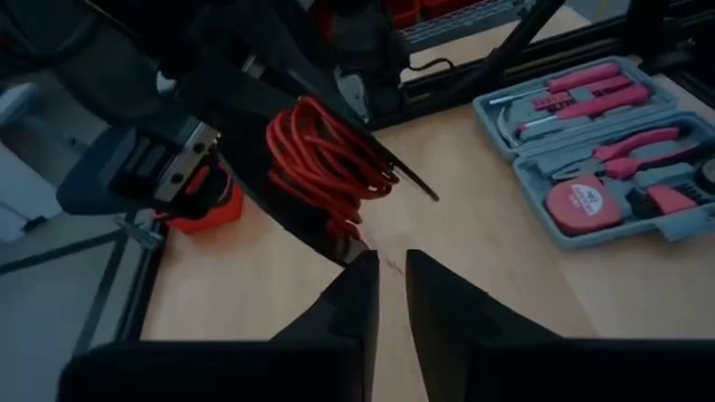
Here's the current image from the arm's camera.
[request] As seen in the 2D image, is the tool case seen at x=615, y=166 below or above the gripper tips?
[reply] above
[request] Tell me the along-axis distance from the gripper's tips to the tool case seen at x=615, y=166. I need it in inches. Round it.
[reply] about 11 in
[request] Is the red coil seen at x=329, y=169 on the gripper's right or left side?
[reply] left
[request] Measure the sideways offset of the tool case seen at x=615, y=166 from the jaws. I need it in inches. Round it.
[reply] 10 in to the right
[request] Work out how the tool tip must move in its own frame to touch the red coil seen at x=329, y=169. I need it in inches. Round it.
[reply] 1 in to the left / 1 in up / 1 in forward
